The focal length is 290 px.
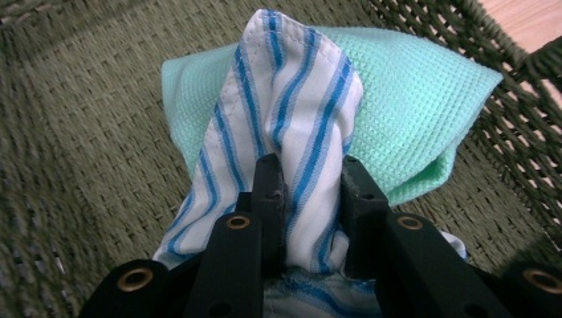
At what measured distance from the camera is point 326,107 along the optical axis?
91 mm

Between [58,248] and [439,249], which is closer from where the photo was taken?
[439,249]

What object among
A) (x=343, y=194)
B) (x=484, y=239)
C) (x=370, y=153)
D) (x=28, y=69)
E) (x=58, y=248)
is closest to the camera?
(x=343, y=194)

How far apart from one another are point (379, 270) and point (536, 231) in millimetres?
182

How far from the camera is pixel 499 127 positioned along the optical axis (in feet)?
0.577

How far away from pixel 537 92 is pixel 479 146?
63 mm

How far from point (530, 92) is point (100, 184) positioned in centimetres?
26.3

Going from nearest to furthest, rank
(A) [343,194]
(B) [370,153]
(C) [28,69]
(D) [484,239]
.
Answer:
(A) [343,194] → (B) [370,153] → (D) [484,239] → (C) [28,69]

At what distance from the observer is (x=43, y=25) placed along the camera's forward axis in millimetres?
224

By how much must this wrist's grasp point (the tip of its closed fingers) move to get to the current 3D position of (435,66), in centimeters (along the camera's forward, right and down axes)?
(0.2, 5.2, -4.3)

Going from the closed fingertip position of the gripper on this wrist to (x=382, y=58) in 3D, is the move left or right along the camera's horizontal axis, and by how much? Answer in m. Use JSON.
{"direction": "right", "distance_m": 0.028}

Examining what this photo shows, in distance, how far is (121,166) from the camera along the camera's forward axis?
20.1cm

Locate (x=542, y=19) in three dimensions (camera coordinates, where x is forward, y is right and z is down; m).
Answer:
(0.222, 0.204, -0.108)

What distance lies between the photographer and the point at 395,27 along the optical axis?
0.207m

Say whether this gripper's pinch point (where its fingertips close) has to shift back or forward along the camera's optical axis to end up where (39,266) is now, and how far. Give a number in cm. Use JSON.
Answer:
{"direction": "forward", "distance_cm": 2.3}

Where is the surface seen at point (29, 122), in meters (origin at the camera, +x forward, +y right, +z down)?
(0.193, -0.169, -0.024)

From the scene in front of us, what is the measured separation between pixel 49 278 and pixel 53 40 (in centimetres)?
18.4

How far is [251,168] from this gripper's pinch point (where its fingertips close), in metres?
0.022

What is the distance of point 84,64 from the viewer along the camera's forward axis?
0.217 metres

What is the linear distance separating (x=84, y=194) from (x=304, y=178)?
7.14 inches

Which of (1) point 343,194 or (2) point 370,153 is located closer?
(1) point 343,194

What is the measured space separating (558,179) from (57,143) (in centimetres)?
31.8

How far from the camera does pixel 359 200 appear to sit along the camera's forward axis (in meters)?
0.075

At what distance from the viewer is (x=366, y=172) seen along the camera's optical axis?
0.089 meters

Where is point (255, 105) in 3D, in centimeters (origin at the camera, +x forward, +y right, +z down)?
(10.6, -0.9, -2.0)

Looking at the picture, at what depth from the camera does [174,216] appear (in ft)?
0.635
